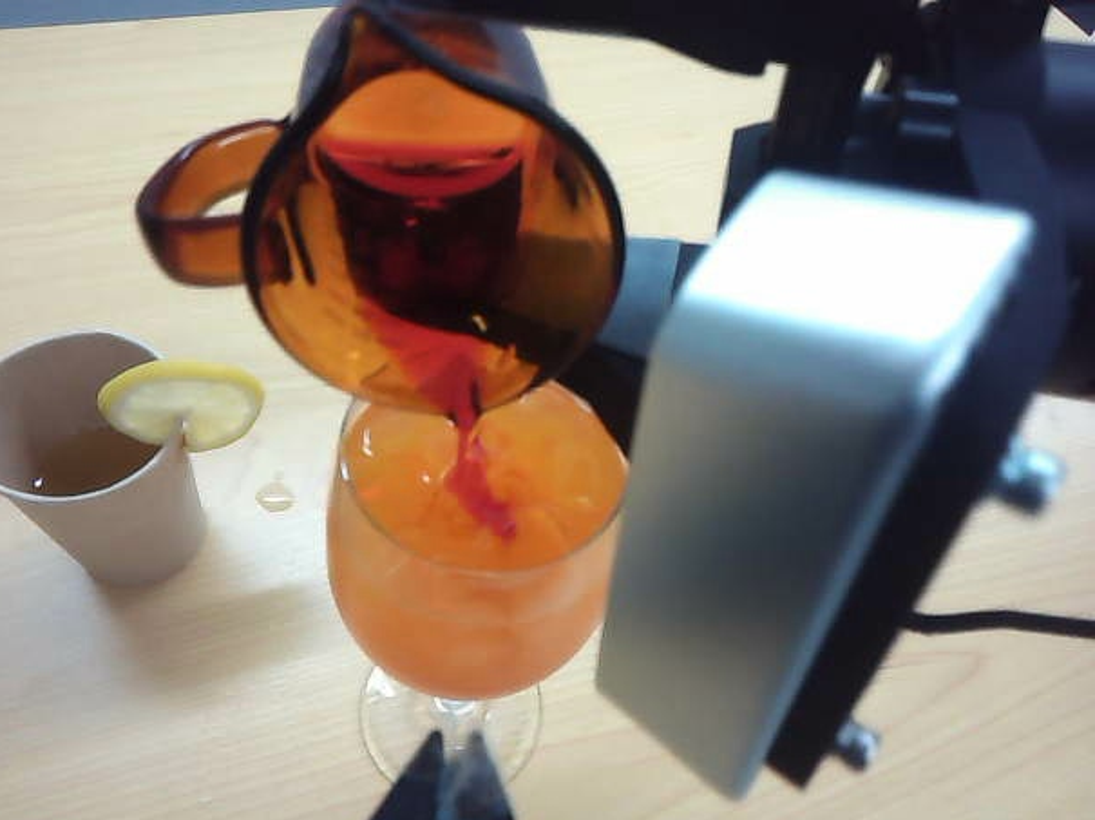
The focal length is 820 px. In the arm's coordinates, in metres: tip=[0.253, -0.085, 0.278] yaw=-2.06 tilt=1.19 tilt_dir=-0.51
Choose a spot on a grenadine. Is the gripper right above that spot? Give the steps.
Grenadine: at (471, 462)
Going straight down, the gripper lands: below the picture
Offset right in the picture ≈ -0.003 m
Offset up in the picture ≈ 0.083 m
Picture right, in the arm's axes = (cos(yaw), sin(yaw)) = (cos(-2.06), sin(-2.06)) = (-0.470, -0.883)
Picture up, in the arm's axes = (-sin(yaw), cos(yaw)) = (0.883, -0.470)
Move = offset right × picture right + offset up × picture up = -0.003 × (-0.470, -0.883) + 0.083 × (0.883, -0.470) = (0.075, -0.036) m
New position = tip + move = (0.253, -0.085) + (0.075, -0.036) = (0.328, -0.121) m
Distance to move = √(0.075² + (-0.036)²) = 0.083 m
Lined up (within 0.02 m)? 0.083 ≥ 0.02, so no
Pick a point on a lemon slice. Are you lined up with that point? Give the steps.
Lemon slice: at (181, 400)
Going straight down, the gripper lands: below the picture
Offset right in the picture ≈ -0.109 m
Offset up in the picture ≈ 0.160 m
Picture right, in the arm's axes = (cos(yaw), sin(yaw)) = (cos(-2.06), sin(-2.06)) = (-0.470, -0.883)
Picture up, in the arm's axes = (-sin(yaw), cos(yaw)) = (0.883, -0.470)
Move = offset right × picture right + offset up × picture up = -0.109 × (-0.470, -0.883) + 0.160 × (0.883, -0.470) = (0.193, 0.021) m
New position = tip + move = (0.253, -0.085) + (0.193, 0.021) = (0.446, -0.064) m
Distance to move = √(0.193² + 0.021²) = 0.194 m
Lined up (within 0.02 m)? 0.194 ≥ 0.02, so no
